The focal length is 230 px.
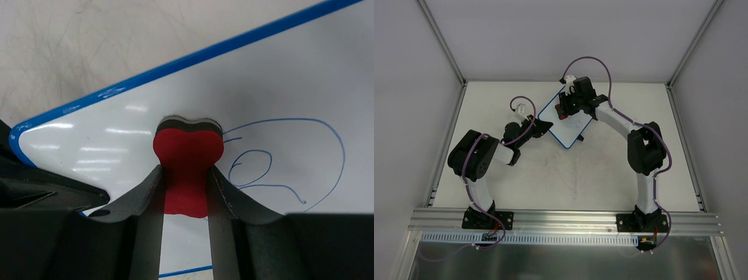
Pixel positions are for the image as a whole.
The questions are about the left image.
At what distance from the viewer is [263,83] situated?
12.9 centimetres

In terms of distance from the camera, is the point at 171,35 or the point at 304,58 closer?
the point at 304,58

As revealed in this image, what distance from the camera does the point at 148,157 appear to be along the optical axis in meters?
0.160

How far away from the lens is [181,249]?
0.744 ft

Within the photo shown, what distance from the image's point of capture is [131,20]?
0.299m

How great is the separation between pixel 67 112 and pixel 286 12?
0.851 feet

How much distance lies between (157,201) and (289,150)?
10.2cm

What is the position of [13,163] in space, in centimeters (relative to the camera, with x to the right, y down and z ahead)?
(-12.1, 1.4, 15.7)

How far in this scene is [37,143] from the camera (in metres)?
0.153

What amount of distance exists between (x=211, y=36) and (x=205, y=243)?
234mm

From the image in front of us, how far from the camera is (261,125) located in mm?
145

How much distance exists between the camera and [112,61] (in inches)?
11.98

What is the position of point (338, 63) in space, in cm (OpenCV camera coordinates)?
(8.3, -4.4, 12.4)

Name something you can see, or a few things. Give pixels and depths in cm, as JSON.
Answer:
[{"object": "board", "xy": [280, 82], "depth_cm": 12.9}, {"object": "red eraser", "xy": [188, 156], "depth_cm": 13.2}]

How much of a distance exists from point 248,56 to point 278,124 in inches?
1.91

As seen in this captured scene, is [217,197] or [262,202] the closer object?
[217,197]

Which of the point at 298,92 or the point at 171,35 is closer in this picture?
the point at 298,92

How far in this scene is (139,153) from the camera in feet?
0.519
